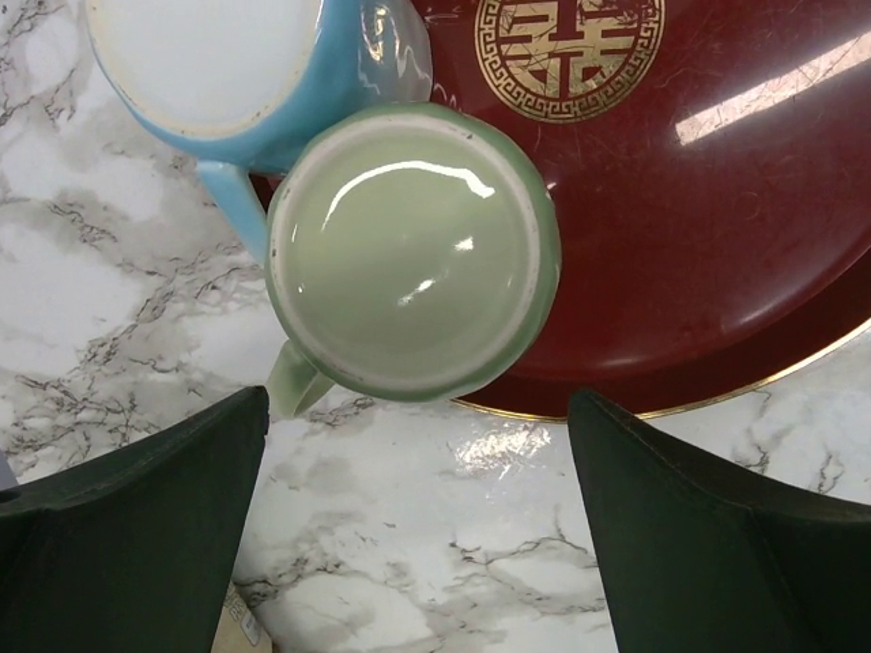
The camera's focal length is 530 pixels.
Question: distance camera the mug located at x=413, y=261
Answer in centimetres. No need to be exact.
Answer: I'd estimate 14 cm.

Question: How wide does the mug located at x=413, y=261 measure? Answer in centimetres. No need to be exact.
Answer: I'd estimate 8 cm.

